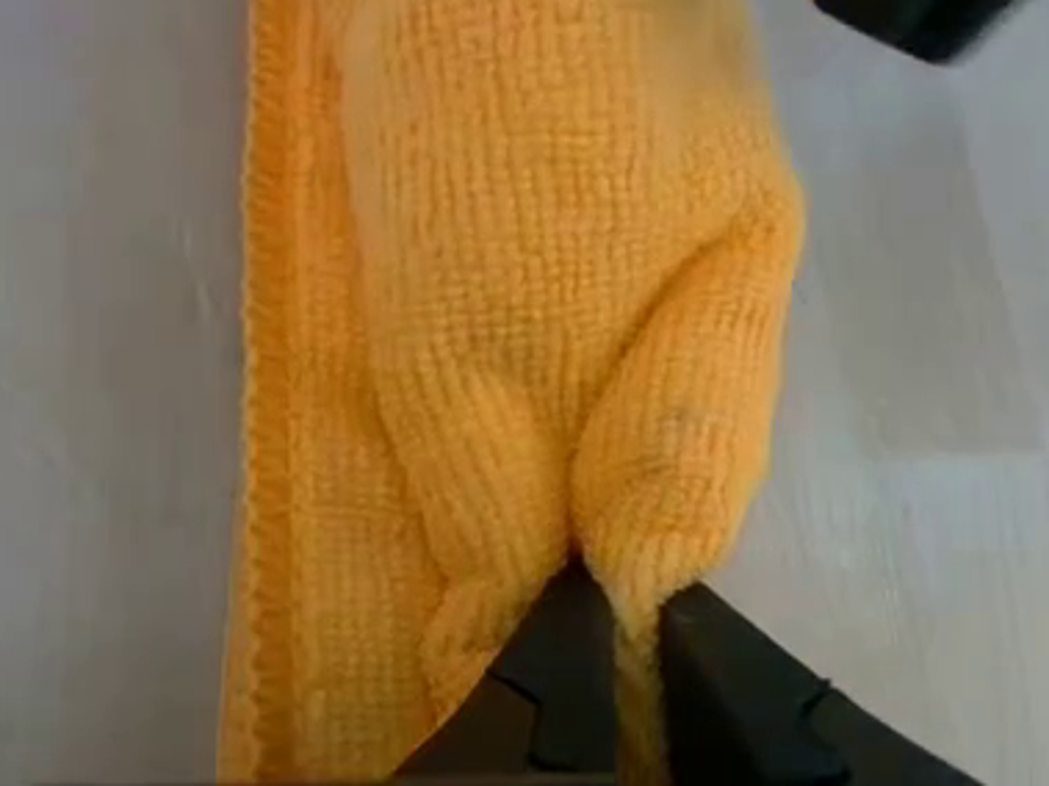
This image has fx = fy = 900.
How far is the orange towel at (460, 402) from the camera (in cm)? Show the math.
Actual span ≈ 6.0 cm
Edges: (251, 394), (771, 416)
Span in pixels = √((771 - 251)² + (416 - 394)²) = 520 px
Distance from the camera = focal length · actual span / span in pixels = 900 · 6.0 / 520 = 10.4 cm
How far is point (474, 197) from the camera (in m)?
0.100
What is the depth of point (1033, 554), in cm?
15.5
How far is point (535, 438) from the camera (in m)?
0.098
